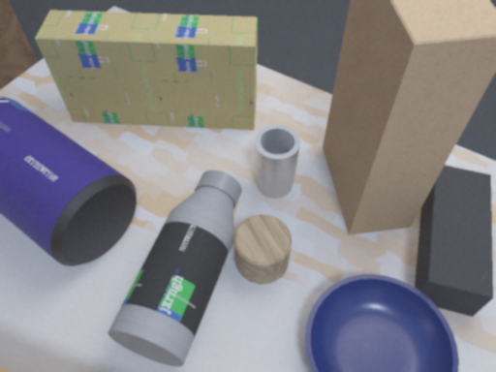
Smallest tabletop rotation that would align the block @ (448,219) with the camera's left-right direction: 74 deg
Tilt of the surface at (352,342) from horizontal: 0 deg
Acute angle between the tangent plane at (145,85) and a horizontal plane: 90 deg
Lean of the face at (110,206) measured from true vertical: 0 deg
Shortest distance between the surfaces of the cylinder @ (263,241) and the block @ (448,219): 0.08 meters
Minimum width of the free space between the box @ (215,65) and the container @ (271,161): 0.04 meters
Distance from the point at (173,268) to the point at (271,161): 0.10 meters
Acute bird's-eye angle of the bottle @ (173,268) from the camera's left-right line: 71 deg
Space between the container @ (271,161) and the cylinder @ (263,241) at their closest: 0.03 meters
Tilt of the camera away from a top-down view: 36 deg
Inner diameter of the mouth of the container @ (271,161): 0.02 meters
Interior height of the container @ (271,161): 0.04 meters
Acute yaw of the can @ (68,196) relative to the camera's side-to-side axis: 37 deg
